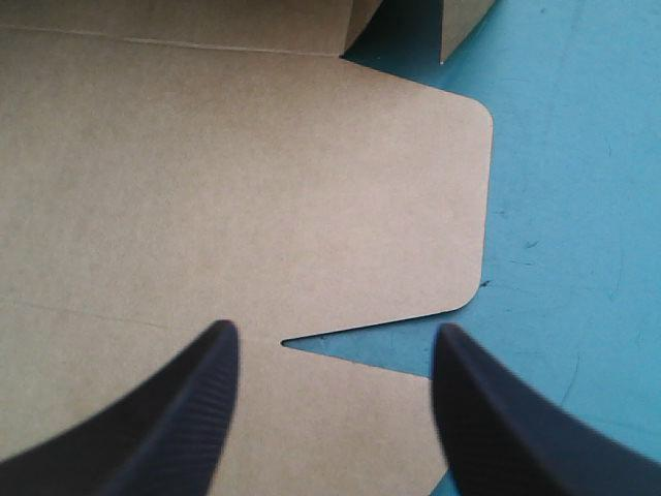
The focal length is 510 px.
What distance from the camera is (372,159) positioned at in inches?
11.65

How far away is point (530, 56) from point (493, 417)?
28.4 cm

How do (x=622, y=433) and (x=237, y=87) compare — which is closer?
(x=622, y=433)

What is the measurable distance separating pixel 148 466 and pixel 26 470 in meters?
0.014

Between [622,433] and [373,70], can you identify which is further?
[373,70]

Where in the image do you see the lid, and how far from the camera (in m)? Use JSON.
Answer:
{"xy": [206, 186], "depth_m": 0.298}

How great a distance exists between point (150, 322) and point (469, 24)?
0.834ft

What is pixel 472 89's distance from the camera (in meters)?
0.309

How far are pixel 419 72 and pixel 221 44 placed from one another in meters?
0.129

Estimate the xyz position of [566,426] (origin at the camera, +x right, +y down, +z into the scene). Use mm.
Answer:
(36, 31, 78)

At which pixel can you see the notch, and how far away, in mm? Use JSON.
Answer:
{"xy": [362, 346], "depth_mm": 260}

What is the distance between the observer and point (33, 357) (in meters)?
0.272

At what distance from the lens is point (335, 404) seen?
251mm

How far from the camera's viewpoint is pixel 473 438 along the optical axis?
0.092 m

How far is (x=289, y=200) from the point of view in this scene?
291 mm

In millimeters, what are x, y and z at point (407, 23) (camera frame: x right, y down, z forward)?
(50, -128, 329)

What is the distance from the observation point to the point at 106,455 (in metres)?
0.067

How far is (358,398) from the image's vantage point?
0.251 meters
